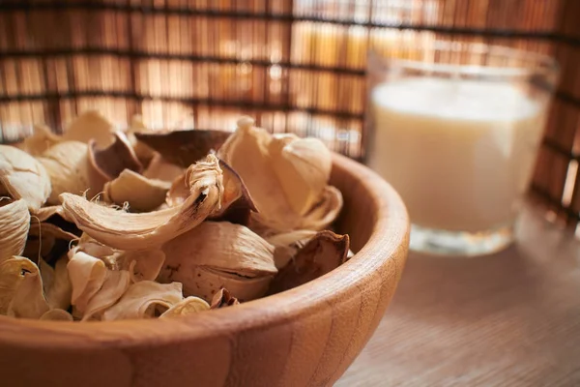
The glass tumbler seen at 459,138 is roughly 78 mm across.
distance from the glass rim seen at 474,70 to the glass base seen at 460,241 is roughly 76 mm
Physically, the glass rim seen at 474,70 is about 89 mm in length.
